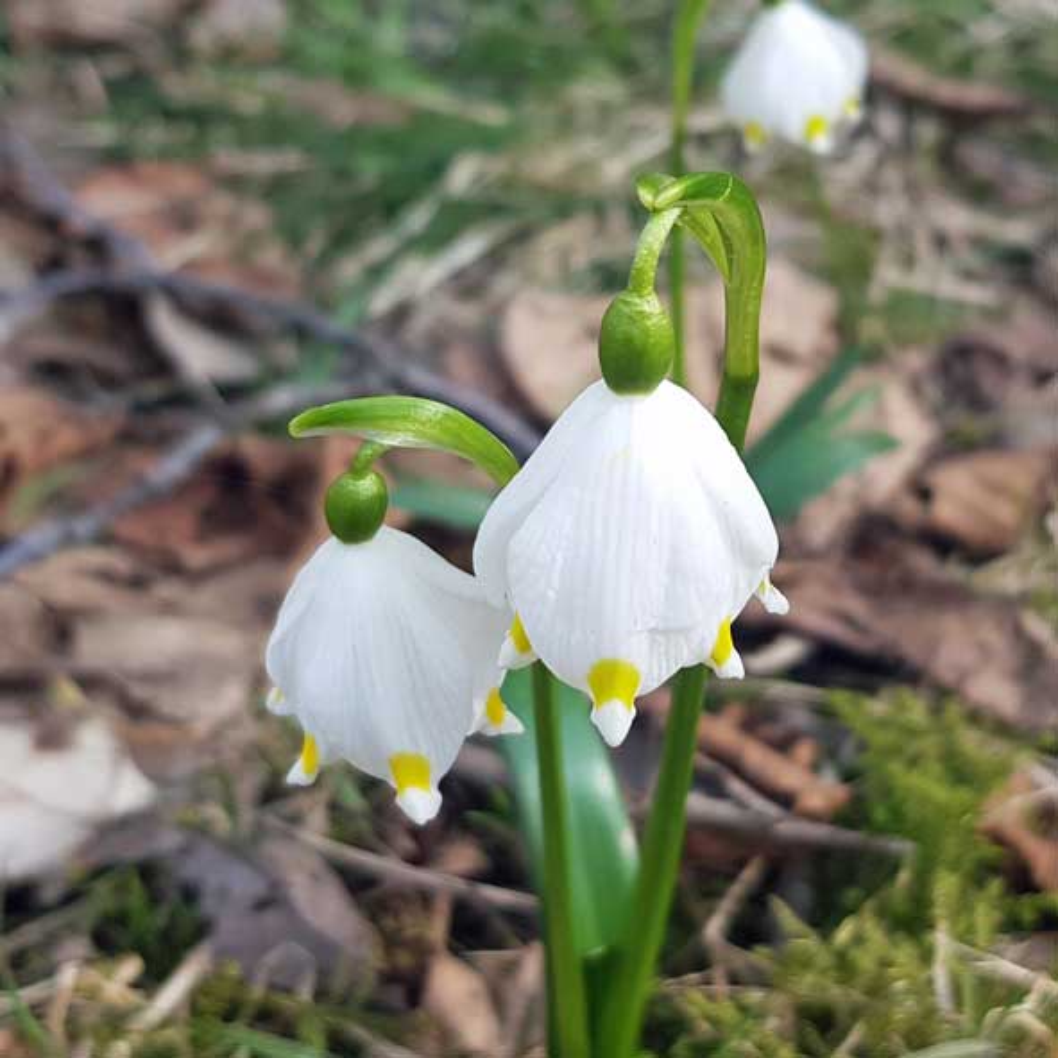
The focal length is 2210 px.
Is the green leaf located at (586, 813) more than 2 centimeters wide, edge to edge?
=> no
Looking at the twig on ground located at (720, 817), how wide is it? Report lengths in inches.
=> 0.1 inches
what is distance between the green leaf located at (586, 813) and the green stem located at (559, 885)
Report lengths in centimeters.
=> 2.3 centimeters
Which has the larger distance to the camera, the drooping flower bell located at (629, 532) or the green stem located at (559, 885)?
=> the green stem
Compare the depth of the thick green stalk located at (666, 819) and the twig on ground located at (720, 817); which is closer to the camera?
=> the thick green stalk
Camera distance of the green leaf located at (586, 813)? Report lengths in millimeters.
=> 174 millimeters
